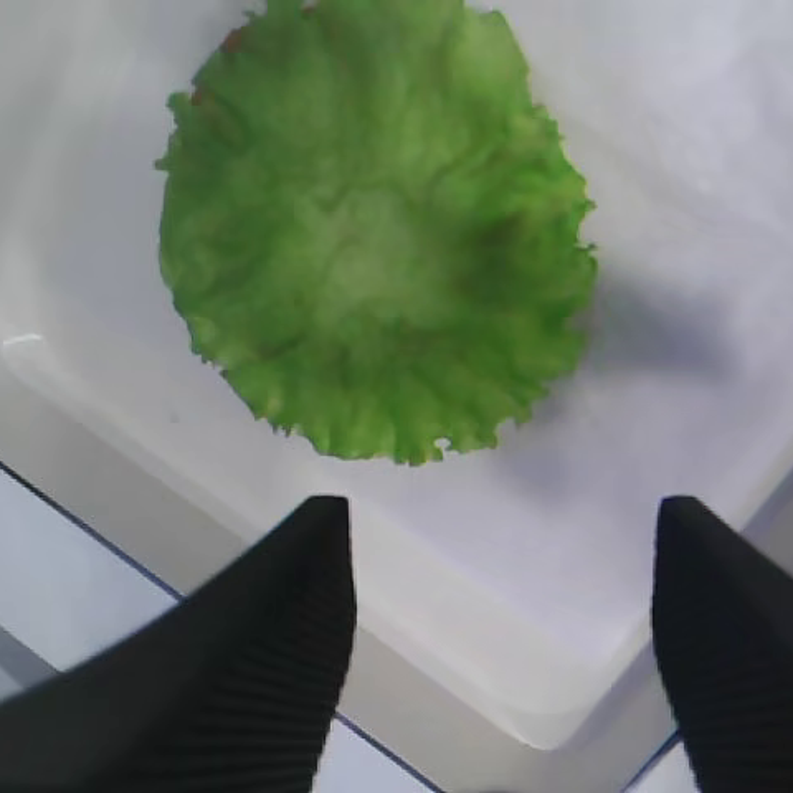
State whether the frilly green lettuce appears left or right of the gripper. Left
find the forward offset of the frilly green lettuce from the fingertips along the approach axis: 9.0 centimeters
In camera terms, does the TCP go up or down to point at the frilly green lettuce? Up
